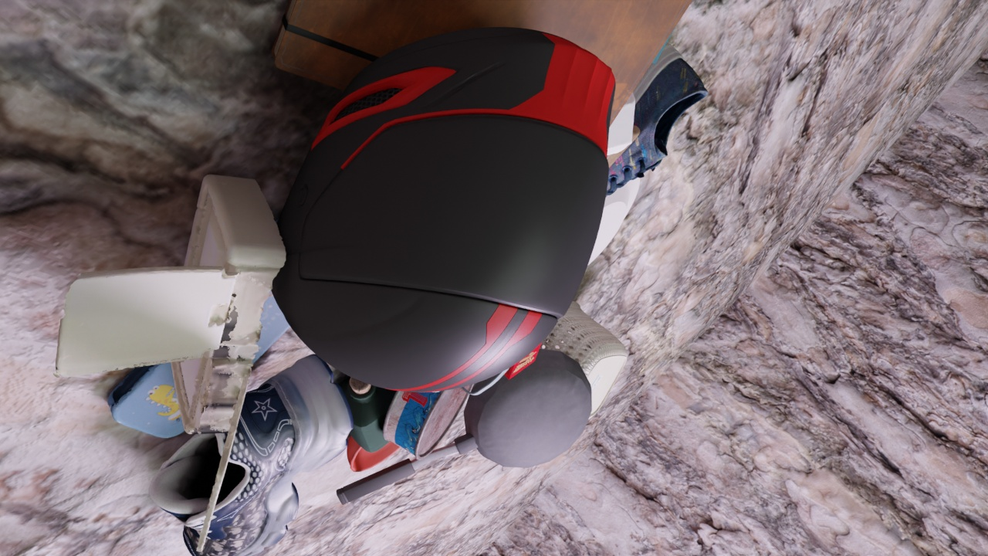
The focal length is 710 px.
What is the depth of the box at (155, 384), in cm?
52.3
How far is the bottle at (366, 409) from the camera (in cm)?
77.5
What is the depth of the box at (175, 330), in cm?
40.0
